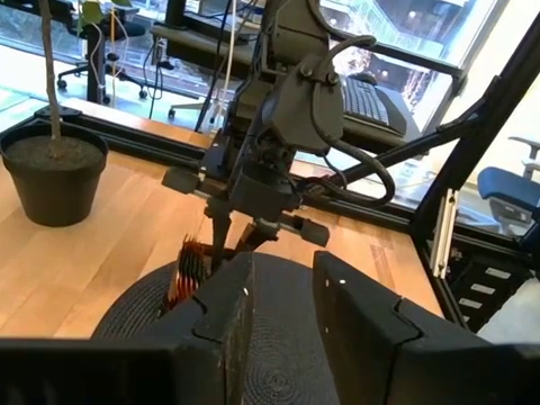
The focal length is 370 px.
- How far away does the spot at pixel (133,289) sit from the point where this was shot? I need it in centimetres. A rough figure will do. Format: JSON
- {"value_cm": 41}
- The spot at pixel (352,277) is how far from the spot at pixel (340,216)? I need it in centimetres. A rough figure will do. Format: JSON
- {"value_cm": 61}
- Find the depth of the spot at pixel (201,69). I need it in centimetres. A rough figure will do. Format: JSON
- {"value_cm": 99}
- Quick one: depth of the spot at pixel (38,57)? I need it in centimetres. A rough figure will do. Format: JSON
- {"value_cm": 316}
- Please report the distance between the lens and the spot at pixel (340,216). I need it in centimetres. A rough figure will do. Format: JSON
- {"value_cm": 69}
